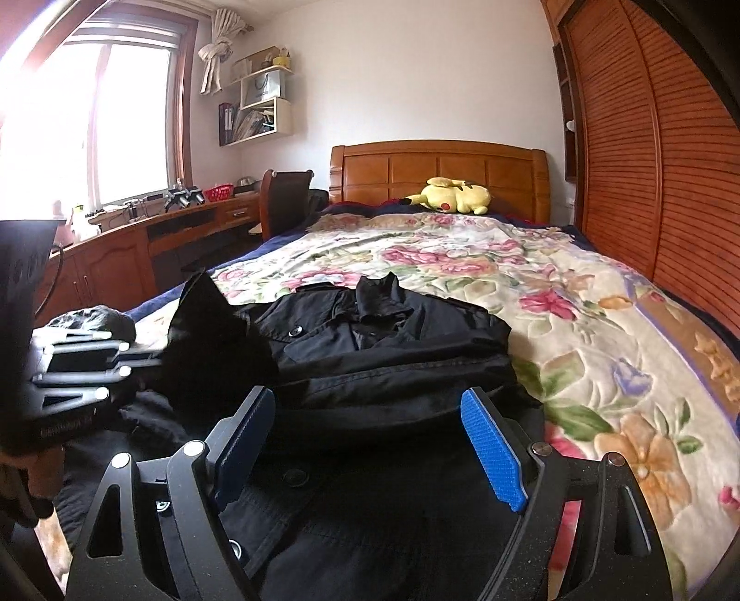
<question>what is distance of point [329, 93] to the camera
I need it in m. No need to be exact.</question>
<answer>1.55 m</answer>
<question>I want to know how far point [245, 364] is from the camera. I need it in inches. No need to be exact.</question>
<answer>8 in</answer>
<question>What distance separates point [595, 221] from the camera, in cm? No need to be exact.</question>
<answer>98 cm</answer>
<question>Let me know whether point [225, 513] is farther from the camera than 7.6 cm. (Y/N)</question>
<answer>Y</answer>
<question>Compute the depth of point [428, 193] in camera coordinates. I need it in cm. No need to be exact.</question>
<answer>142 cm</answer>
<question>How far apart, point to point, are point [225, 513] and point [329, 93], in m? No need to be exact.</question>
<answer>2.20 m</answer>
